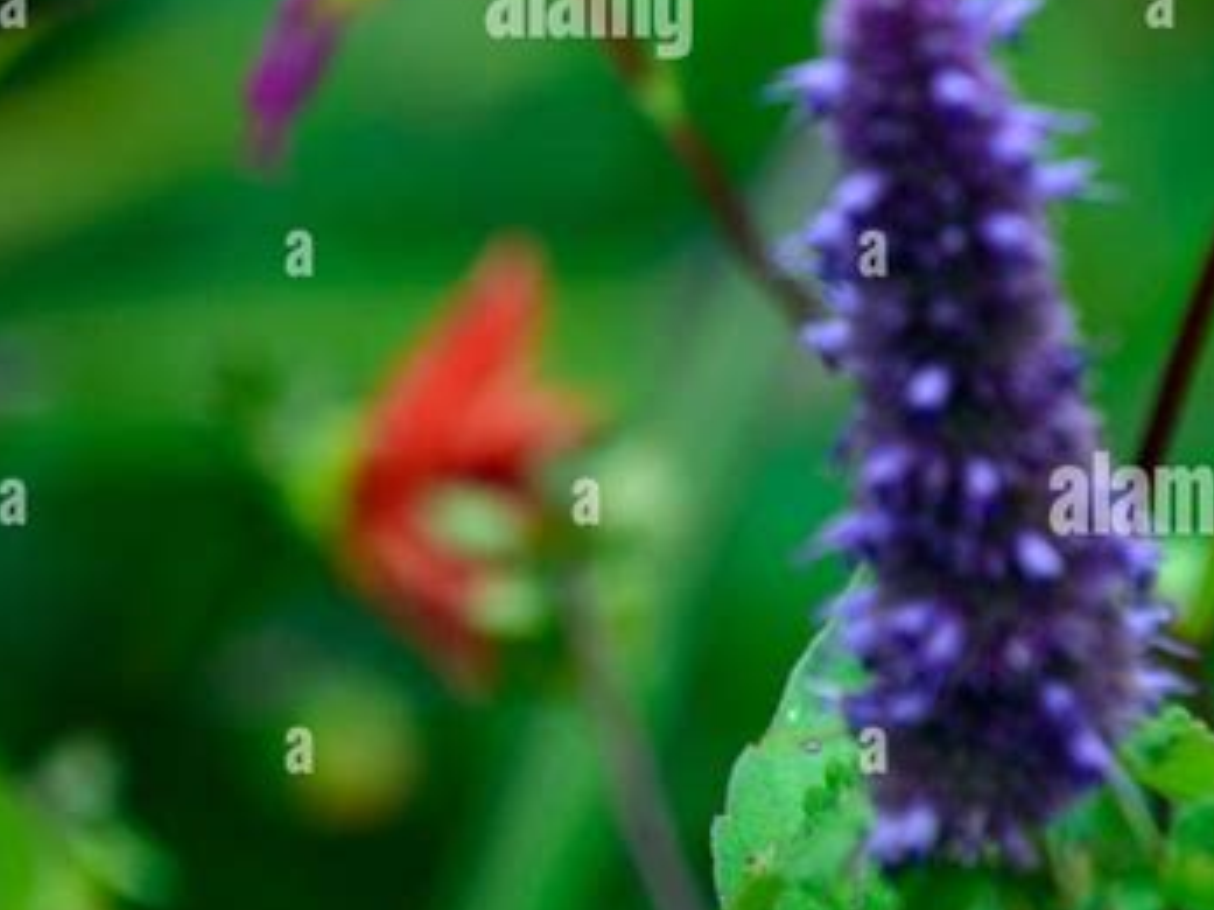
What's the straight distance from the red flower at (460,460) over to the purple floret at (960,418), in cm? Number only.
Answer:
31.6
what length is the red flower at (460,460)
Give it in cm. Number only.
Answer:
6.1
Which is nearer to us in this shot, the green leaf at (788,845) or the red flower at (460,460)?
Answer:
green leaf
The purple floret at (960,418) is how far from the camera, in cm? Number only.
Answer:
45.9
